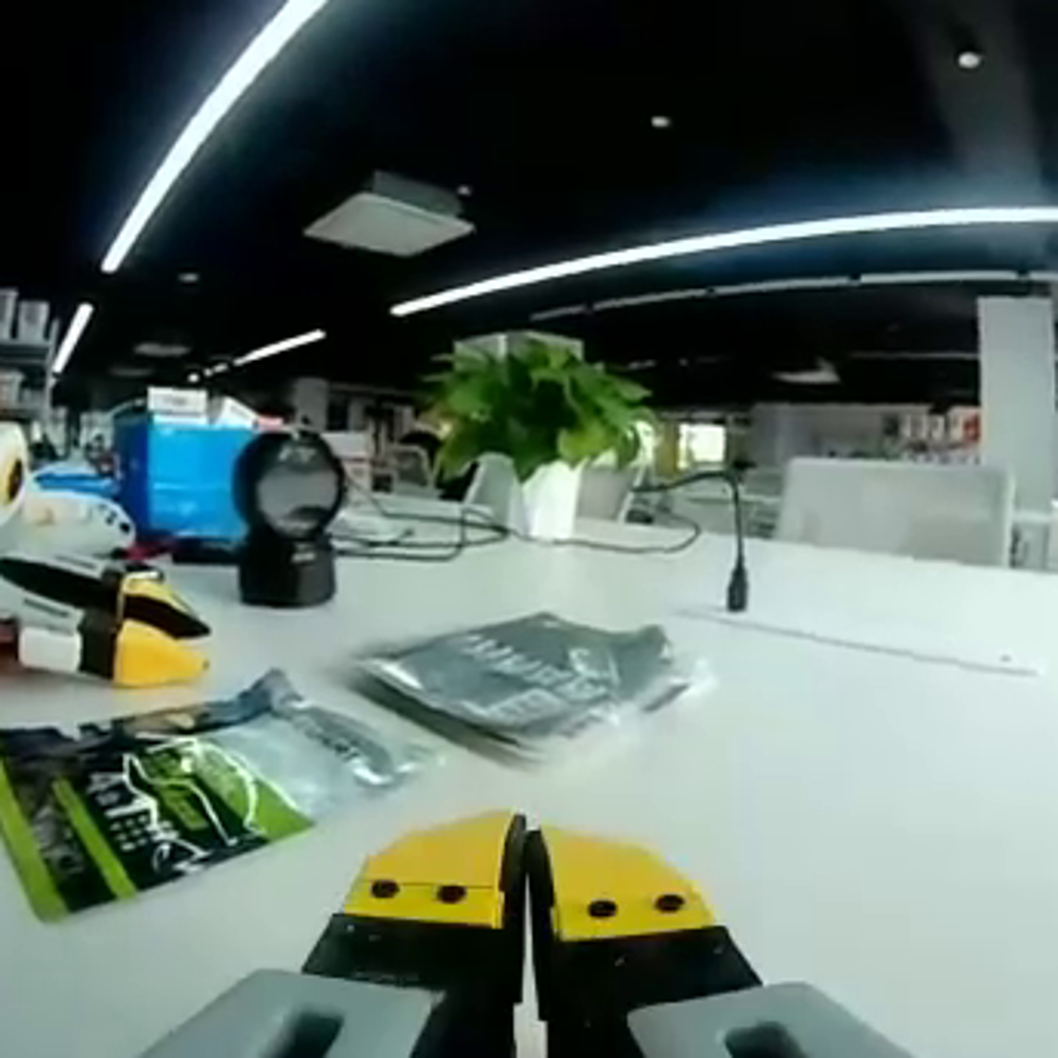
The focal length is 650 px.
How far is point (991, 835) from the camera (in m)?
0.166
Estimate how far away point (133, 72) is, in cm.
224.8
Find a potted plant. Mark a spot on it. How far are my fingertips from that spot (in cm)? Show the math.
Where the fingertips would meet: pixel (608, 772), depth ≈ 12.8 cm
Potted plant: pixel (527, 401), depth ≈ 96.8 cm
Forward = object depth − fingertip depth = 96.8 − 12.8 = 84.0 cm
Right of the fingertips ≈ -5.1 cm
Down from the fingertips ≈ -21.3 cm
Straight-line distance = √(forward² + right² + down²) = √(84.0² + (-5.1)² + (-21.3)²) = 86.8 cm
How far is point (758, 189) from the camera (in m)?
3.479
